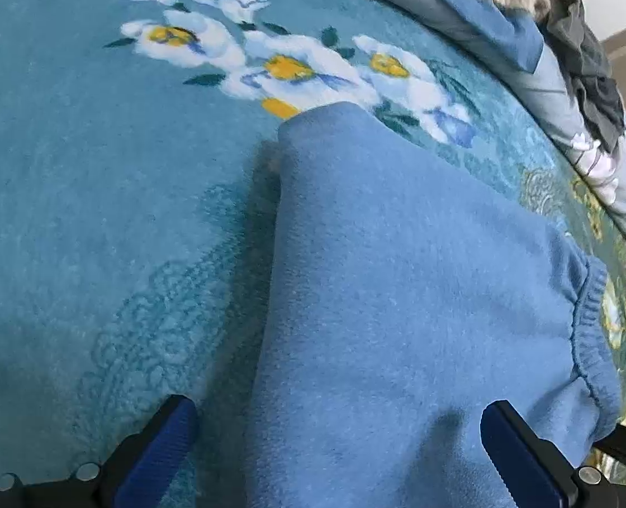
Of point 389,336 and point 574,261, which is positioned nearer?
point 389,336

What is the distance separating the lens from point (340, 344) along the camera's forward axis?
90 mm

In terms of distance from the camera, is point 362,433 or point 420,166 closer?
point 362,433

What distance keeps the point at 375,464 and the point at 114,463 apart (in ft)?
0.240

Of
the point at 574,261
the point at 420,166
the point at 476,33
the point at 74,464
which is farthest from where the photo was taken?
the point at 476,33

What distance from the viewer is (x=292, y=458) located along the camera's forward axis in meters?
0.075

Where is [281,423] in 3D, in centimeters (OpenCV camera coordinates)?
(-0.8, 4.2, 7.8)

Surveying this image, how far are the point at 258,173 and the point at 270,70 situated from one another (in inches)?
2.42

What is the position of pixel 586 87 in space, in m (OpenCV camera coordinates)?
(0.303, -0.206, 0.264)

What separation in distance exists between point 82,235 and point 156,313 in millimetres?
38

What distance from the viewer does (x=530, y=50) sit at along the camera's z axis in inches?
8.91

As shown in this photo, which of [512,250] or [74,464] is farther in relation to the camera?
[512,250]

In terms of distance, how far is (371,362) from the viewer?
93 millimetres

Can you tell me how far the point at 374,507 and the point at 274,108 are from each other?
158 millimetres

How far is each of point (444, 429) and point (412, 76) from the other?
0.651 feet

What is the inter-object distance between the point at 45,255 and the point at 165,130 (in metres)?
0.064

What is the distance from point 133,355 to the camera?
0.305 feet

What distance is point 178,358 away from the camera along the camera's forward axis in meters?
0.099

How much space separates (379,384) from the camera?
9.3cm

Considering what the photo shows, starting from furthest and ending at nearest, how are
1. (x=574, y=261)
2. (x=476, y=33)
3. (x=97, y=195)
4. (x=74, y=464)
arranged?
1. (x=476, y=33)
2. (x=574, y=261)
3. (x=97, y=195)
4. (x=74, y=464)

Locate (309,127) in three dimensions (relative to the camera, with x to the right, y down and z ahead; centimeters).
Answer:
(-0.2, -4.5, 11.6)

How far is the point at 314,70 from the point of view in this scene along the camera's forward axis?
0.525 ft

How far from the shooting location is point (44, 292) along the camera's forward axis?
3.34 inches
